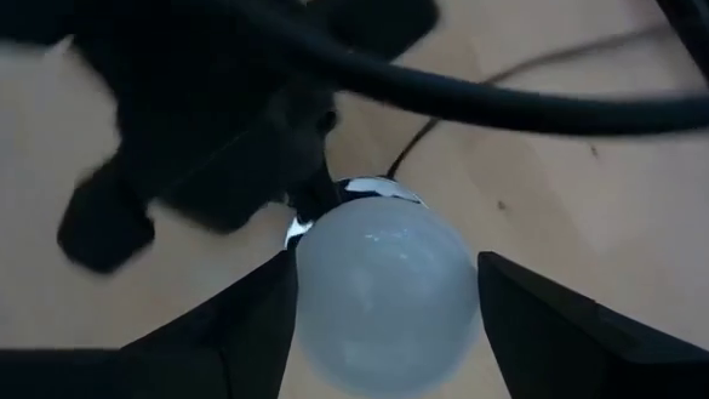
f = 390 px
Which is closer to where the photo was taken from, the spot at <382, 347> or the spot at <676, 26>?
The spot at <382, 347>.

How far from the camera would you say the spot at <150, 323> is? (Unit: centimetres) Round it.
24 centimetres.

Give me the depth of the spot at <106, 150>. (Unit: centimetres) Round it.
25 centimetres.

What depth does the camera see the spot at <604, 198> at? (Unit: centimetres) Round it.
25 centimetres.

Is the spot at <549, 353> further back in the scene than the spot at <616, 298>? Return a boolean.
False

how far away is the spot at <604, 198> from the spot at <549, 353>
(Unit: centimetres) Round it.
22 centimetres.

